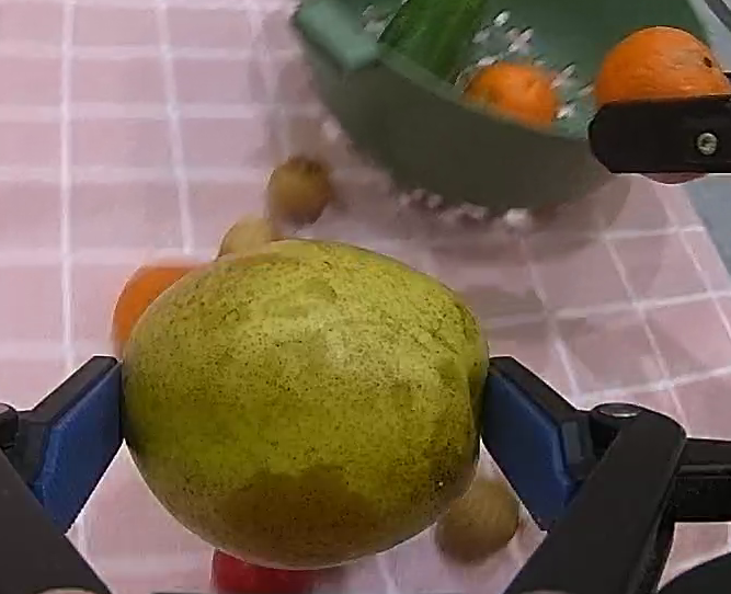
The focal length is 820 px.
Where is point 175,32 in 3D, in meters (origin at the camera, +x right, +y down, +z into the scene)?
(-0.091, -0.126, 0.370)

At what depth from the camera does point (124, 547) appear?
239mm

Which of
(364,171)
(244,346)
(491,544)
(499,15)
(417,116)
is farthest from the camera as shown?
(499,15)

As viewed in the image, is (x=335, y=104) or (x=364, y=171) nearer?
(x=335, y=104)

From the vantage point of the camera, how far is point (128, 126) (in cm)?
33.1

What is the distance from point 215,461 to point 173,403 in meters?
0.01

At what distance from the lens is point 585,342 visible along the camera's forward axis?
1.085 ft

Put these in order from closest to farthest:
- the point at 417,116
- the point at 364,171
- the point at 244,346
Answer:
the point at 244,346 → the point at 417,116 → the point at 364,171

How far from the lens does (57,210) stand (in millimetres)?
298

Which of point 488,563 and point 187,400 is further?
point 488,563

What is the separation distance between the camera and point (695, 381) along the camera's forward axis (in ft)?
1.10

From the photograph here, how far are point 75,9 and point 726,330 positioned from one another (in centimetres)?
34.6

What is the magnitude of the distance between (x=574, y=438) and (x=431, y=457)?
0.03 meters

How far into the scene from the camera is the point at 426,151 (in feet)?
0.99

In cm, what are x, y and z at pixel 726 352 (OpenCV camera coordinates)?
(16.4, 2.9, 34.8)

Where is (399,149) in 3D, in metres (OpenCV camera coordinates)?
(0.013, -0.056, 0.310)

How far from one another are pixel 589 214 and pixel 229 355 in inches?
11.09

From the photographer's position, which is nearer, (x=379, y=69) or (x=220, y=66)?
(x=379, y=69)

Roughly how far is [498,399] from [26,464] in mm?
74

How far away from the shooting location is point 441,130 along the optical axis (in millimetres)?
286

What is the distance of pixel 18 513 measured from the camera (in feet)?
0.25

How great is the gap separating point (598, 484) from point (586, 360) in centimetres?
24.8

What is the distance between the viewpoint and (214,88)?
0.36m
